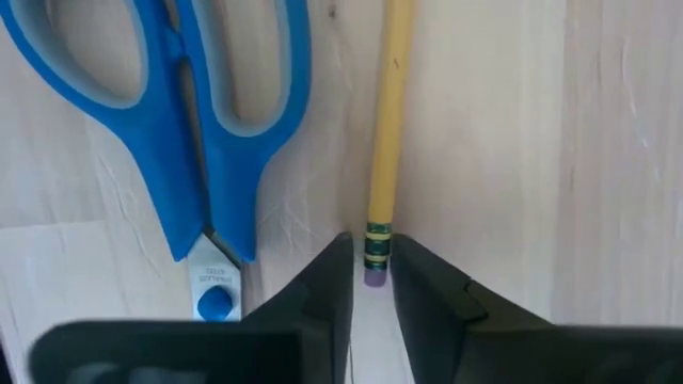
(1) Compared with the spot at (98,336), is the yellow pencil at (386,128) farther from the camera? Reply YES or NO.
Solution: YES
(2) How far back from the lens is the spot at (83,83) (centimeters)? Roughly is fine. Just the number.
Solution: 9
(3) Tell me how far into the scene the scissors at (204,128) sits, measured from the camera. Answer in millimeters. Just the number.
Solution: 89
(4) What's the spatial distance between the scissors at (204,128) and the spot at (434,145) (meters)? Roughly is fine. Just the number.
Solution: 0.06
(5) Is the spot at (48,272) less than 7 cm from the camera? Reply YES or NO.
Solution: NO
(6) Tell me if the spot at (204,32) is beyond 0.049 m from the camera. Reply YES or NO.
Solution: YES
